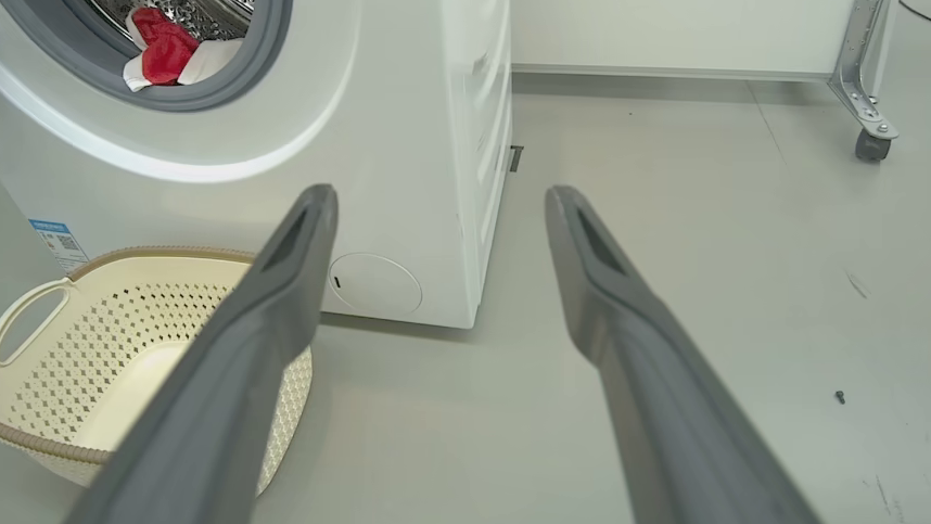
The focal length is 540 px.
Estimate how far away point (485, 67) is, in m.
0.597
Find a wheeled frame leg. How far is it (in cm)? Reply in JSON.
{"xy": [876, 138], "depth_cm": 80.9}
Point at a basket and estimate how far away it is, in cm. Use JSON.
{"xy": [55, 398], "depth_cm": 54.6}
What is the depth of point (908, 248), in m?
0.686
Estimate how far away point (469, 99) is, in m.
0.498
